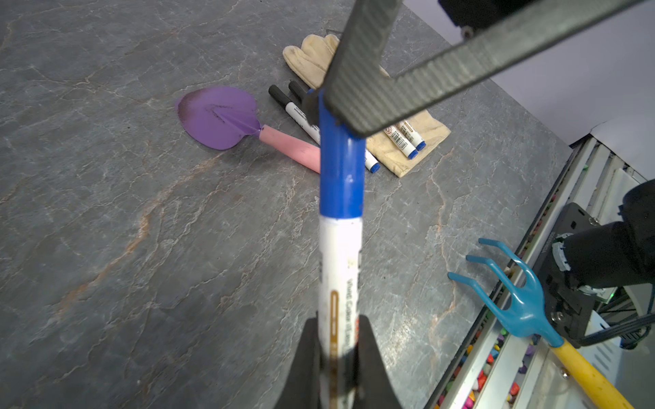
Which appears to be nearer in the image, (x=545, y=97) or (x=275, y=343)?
(x=275, y=343)

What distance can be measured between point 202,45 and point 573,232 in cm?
56.5

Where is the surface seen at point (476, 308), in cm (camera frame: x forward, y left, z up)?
(24.4, -15.3, -10.6)

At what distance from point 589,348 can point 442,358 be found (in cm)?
18.2

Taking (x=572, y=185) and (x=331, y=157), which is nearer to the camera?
(x=331, y=157)

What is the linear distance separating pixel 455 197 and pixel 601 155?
0.375 metres

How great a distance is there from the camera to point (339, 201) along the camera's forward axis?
0.212ft

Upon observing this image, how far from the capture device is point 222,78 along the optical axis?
298mm

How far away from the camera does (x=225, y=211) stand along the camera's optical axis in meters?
0.227

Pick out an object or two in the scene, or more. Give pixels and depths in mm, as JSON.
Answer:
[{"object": "glove", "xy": [316, 56], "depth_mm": 343}]

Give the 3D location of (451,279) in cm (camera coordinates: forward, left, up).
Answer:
(25.2, -13.0, -8.0)

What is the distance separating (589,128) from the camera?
448 millimetres

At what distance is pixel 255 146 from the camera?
26.6 cm

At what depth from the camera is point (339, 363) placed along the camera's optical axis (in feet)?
0.244

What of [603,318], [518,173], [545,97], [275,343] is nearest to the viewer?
[275,343]

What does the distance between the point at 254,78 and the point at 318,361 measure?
12.97 inches

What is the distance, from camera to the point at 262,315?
0.645 ft

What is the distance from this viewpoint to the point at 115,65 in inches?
10.63
